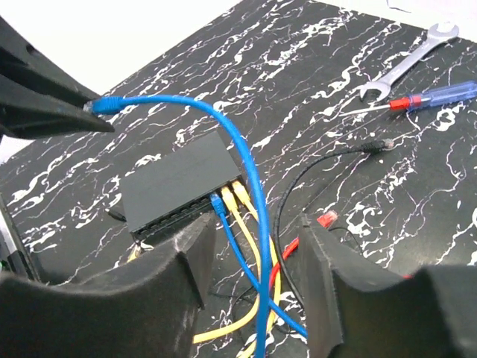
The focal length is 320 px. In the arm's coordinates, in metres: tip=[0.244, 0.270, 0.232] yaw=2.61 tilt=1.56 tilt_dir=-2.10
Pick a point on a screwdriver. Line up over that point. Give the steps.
Screwdriver: pixel (446, 95)
Going straight down, the gripper lands at: (314, 337)
Error right in the image ≈ 0.211 m
Error up in the image ≈ 0.284 m
Image right, in the arm's axes = (cos(yaw), sin(yaw)) = (cos(2.61), sin(2.61)) = (-0.862, 0.507)
Image up, in the arm's axes = (-sin(yaw), cos(yaw)) = (-0.507, -0.862)
Move = error right * image right + error up * image up = 0.211 * (-0.862, 0.507) + 0.284 * (-0.507, -0.862) = (-0.326, -0.138) m
Target = tip + move = (0.244, 0.270) + (-0.326, -0.138) = (-0.082, 0.132) m
Distance to move = sqrt((-0.326)^2 + (-0.138)^2) = 0.354 m
Lined up before the move (within 0.02 m)? 0.354 >= 0.02, so no
